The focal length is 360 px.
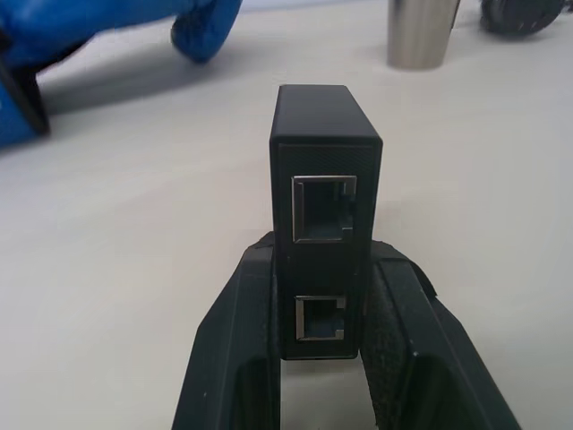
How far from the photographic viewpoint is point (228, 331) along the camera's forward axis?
62 mm

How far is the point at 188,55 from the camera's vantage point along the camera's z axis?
1.085 feet

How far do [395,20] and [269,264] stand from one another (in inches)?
11.00

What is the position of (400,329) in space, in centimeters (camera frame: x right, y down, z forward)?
(2.0, 1.9, 6.1)

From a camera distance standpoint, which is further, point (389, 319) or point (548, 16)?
point (548, 16)

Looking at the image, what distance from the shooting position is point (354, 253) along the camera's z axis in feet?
0.241

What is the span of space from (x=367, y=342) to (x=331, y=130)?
4.6 cm

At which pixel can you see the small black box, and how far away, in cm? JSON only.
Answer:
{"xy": [324, 216], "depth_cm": 7.1}

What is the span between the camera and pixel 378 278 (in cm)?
7.1

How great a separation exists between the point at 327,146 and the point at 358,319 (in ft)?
0.129

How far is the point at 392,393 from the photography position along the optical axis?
0.063m

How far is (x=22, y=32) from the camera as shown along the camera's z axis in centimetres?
22.4

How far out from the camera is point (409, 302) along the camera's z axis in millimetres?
64

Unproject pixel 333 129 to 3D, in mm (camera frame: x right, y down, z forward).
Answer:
(9, -17, 69)

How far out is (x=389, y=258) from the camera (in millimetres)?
76

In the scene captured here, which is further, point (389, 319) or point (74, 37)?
point (74, 37)

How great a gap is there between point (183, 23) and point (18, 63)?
0.436ft

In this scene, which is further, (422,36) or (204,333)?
(422,36)
